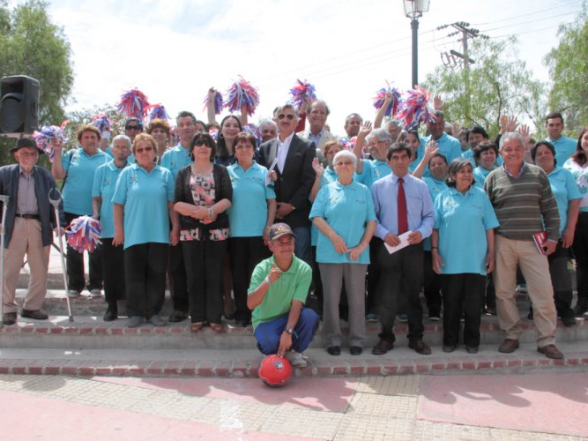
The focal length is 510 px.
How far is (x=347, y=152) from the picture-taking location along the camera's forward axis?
4958 millimetres

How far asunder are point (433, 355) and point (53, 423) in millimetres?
3365

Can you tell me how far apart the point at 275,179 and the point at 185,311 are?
5.97ft

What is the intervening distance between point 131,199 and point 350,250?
2.33 metres

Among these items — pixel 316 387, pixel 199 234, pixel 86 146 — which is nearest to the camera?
pixel 316 387

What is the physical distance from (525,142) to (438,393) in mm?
3346

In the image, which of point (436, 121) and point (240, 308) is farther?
point (436, 121)

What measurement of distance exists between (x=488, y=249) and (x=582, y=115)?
1697cm

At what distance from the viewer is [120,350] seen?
5270mm

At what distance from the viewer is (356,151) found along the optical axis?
5.58 meters

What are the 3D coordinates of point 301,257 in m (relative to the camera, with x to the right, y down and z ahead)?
(0.08, 0.40, 5.39)

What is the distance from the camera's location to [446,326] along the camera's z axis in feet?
16.9

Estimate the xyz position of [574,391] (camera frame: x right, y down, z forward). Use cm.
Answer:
(235, 143, 429)

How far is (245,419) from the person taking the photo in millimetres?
3741

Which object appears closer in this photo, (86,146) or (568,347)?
(568,347)

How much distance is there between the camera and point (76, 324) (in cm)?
556

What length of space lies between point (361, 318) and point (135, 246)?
244 centimetres

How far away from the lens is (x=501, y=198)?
513cm

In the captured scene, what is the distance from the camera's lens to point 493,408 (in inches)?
155

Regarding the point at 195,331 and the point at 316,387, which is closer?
the point at 316,387

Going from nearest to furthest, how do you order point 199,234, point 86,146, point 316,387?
point 316,387 → point 199,234 → point 86,146

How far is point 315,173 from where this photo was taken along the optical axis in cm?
546

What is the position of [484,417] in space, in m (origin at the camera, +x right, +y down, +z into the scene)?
(1.41, 1.45, 3.78)
